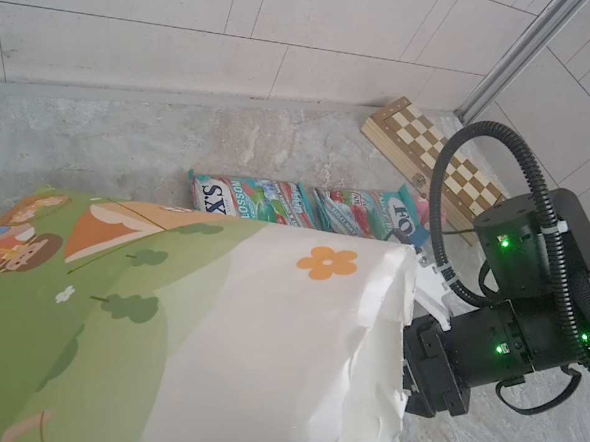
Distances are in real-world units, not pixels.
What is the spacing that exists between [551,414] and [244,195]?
1.487ft

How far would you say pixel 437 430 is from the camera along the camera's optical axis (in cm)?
42.6

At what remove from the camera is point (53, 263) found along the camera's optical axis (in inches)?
7.97

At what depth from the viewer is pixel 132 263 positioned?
177mm

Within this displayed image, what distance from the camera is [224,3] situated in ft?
1.604

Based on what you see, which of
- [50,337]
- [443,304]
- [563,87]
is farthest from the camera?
[563,87]

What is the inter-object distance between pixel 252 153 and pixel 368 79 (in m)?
0.271

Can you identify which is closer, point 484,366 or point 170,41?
point 484,366

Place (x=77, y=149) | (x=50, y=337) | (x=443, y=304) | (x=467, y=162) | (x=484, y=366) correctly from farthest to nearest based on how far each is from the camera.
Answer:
(x=467, y=162)
(x=77, y=149)
(x=443, y=304)
(x=484, y=366)
(x=50, y=337)

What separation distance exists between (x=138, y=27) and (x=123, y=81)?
7.2 cm

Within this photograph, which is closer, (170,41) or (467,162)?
(170,41)

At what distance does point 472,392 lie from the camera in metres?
0.474

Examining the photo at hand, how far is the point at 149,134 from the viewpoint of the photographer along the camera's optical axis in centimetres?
47.9

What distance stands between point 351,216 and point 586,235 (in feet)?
0.907

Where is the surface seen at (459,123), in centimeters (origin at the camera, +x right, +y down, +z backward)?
(33.1, -18.1, -83.3)

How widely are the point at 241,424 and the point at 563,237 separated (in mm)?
246

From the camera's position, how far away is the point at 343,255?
0.153 meters

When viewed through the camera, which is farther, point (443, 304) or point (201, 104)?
point (201, 104)

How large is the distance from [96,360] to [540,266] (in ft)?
0.876

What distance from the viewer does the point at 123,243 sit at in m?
0.193

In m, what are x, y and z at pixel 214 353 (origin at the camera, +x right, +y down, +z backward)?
(-0.025, 0.039, -0.130)

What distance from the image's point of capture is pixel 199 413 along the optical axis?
117 mm

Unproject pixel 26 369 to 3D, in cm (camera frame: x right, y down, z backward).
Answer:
(-10.1, 5.2, -15.7)
